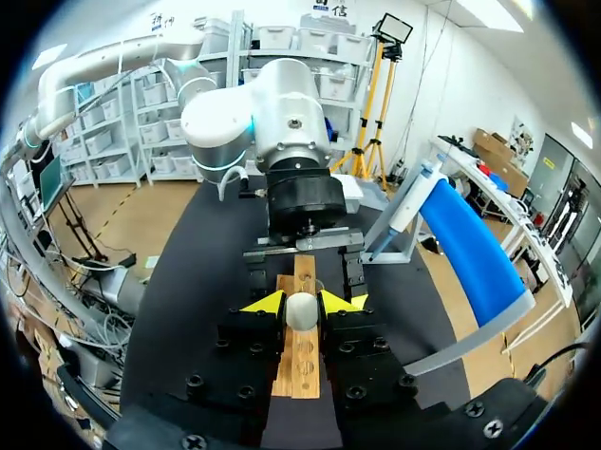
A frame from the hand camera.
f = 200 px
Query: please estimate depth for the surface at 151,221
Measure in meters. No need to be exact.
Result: 1.53 m
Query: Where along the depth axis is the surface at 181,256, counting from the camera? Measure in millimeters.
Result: 423 mm
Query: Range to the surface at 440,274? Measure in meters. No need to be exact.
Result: 1.39 m
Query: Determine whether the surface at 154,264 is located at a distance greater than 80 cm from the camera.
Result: yep
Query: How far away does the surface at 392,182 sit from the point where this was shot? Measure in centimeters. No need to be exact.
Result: 244 cm
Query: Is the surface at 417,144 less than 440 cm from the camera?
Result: yep
